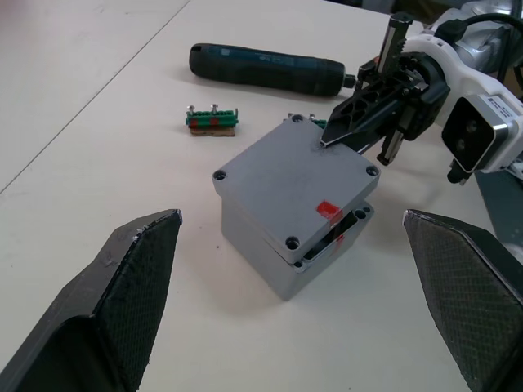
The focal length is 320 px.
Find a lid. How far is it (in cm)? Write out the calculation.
Location: (296, 180)
Edges: (258, 140), (336, 224)
Size in pixels = sqrt((336 - 258)^2 + (224 - 140)^2) = 115 px
Real size: about 7.0 cm
Depth = focal length * real size / size in pixels = 320 * 7.0 / 115 = 19.5 cm
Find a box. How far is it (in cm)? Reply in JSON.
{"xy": [279, 254], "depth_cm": 17.4}
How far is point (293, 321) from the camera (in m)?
0.202
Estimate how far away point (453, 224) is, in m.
0.079
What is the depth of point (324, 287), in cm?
21.9
